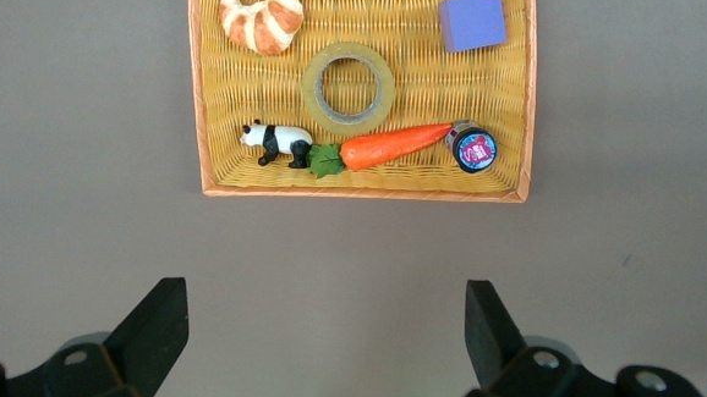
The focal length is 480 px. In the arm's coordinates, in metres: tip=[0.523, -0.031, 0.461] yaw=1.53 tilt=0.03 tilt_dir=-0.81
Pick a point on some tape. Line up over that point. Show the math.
Tape: at (340, 123)
Going straight down, the gripper lands at: (356, 140)
Gap right in the picture ≈ -0.019 m
Gap up in the picture ≈ 0.022 m
Picture right, in the arm's axes = (cos(yaw), sin(yaw)) = (cos(1.53), sin(1.53)) = (0.041, 0.999)
Picture up, in the arm's axes = (-sin(yaw), cos(yaw)) = (-0.999, 0.041)
Move = gap right * picture right + gap up * picture up = -0.019 * (0.041, 0.999) + 0.022 * (-0.999, 0.041) = (-0.023, -0.018) m
Target = tip + move = (0.523, -0.031) + (-0.023, -0.018) = (0.500, -0.049) m
Distance to move = sqrt((-0.023)^2 + (-0.018)^2) = 0.029 m
Lined up already (within 0.02 m)? 0.029 >= 0.02, so no
